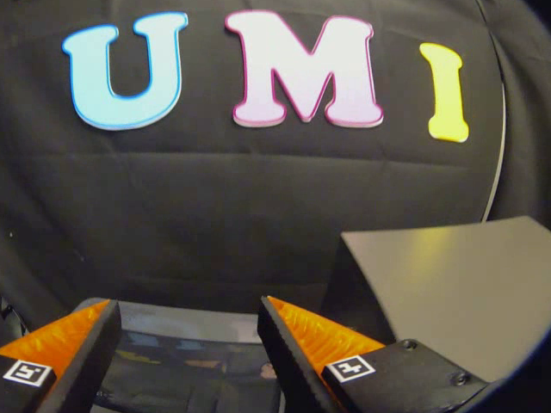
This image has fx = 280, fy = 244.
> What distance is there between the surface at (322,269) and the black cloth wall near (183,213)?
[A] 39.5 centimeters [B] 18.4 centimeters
[A] 39.5 centimeters
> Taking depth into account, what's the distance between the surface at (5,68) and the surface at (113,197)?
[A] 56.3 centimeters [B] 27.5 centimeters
[A] 56.3 centimeters
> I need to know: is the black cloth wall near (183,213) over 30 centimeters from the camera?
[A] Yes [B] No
[A] Yes
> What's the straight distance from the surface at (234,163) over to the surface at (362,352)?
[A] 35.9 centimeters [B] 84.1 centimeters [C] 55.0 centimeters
[C] 55.0 centimeters
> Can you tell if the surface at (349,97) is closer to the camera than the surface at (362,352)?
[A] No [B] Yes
[A] No
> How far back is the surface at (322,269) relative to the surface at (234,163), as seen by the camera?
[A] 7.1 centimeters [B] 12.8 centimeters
[B] 12.8 centimeters
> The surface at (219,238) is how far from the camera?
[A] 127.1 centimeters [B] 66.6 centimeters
[B] 66.6 centimeters
